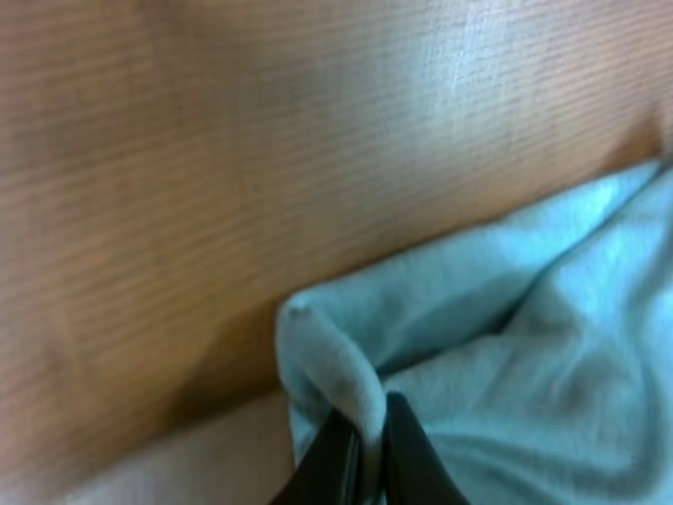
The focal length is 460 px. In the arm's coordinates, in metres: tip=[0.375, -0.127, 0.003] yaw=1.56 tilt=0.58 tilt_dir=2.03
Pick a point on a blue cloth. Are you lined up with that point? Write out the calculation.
Blue cloth: at (347, 372)
Spot straight below the gripper: (335, 379)
Error right in the image ≈ -0.006 m (measured in the arm's xy plane; from this camera angle, the point appears right of the landing spot)
Error up in the image ≈ 0.012 m
Image right, in the arm's axes = (cos(yaw), sin(yaw)) = (cos(1.56), sin(1.56)) = (0.011, 1.000)
Image up, in the arm's axes = (-sin(yaw), cos(yaw)) = (-1.000, 0.011)
Move = error right × image right + error up × image up = -0.006 × (0.011, 1.000) + 0.012 × (-1.000, 0.011) = (-0.012, -0.006) m
Goal = tip + move = (0.375, -0.127) + (-0.012, -0.006) = (0.363, -0.133) m
Length of the move = √((-0.012)² + (-0.006)²) = 0.013 m
Lined up (within 0.02 m)? 0.013 < 0.02, so yes
